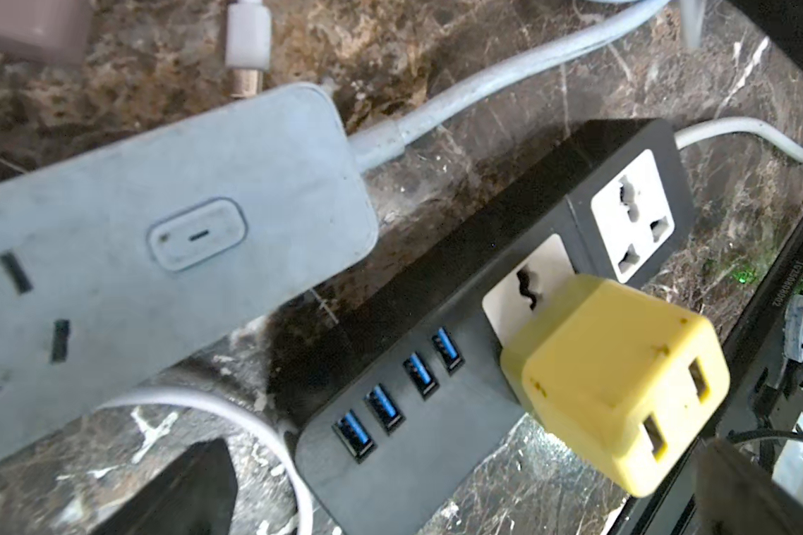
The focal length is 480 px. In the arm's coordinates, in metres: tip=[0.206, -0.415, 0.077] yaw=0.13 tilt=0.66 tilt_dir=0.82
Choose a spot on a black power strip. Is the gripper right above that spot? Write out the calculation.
Black power strip: at (425, 415)
Spot straight below the gripper: (391, 396)
Gap right in the image ≈ 0.010 m
Gap up in the image ≈ -0.007 m
Image right, in the arm's axes = (cos(yaw), sin(yaw)) = (cos(0.13), sin(0.13)) = (0.992, 0.130)
Image up, in the arm's axes = (-sin(yaw), cos(yaw)) = (-0.130, 0.992)
Move = gap right * image right + gap up * image up = 0.010 * (0.992, 0.130) + (-0.007) * (-0.130, 0.992) = (0.011, -0.006) m
Target = tip + move = (0.206, -0.415) + (0.011, -0.006) = (0.217, -0.421) m
Distance to move = sqrt(0.011^2 + (-0.006)^2) = 0.013 m
Lined up (within 0.02 m)? 0.013 < 0.02, so yes
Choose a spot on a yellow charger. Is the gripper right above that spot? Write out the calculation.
Yellow charger: at (613, 365)
Spot straight below the gripper: (391, 396)
Gap right in the image ≈ 0.046 m
Gap up in the image ≈ 0.010 m
Image right, in the arm's axes = (cos(yaw), sin(yaw)) = (cos(0.13), sin(0.13)) = (0.992, 0.130)
Image up, in the arm's axes = (-sin(yaw), cos(yaw)) = (-0.130, 0.992)
Move = gap right * image right + gap up * image up = 0.046 * (0.992, 0.130) + 0.010 * (-0.130, 0.992) = (0.044, 0.016) m
Target = tip + move = (0.206, -0.415) + (0.044, 0.016) = (0.250, -0.399) m
Distance to move = sqrt(0.044^2 + 0.016^2) = 0.047 m
Lined up (within 0.02 m)? 0.047 >= 0.02, so no
